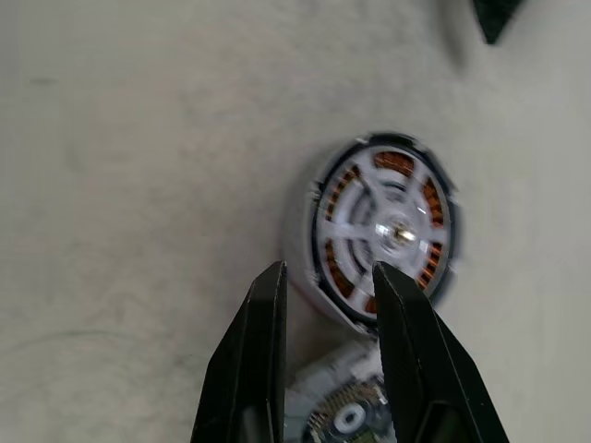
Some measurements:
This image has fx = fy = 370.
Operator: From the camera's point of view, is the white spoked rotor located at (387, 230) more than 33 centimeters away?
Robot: no
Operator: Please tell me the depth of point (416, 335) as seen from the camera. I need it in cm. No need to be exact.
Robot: Point (416, 335) is at a depth of 7 centimeters.
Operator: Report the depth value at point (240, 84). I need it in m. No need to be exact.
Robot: From the lens, point (240, 84) is about 0.14 meters away.
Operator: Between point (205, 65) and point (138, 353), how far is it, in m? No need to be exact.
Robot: The distance of point (138, 353) from point (205, 65) is about 0.11 meters.
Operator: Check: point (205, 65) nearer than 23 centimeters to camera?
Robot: yes
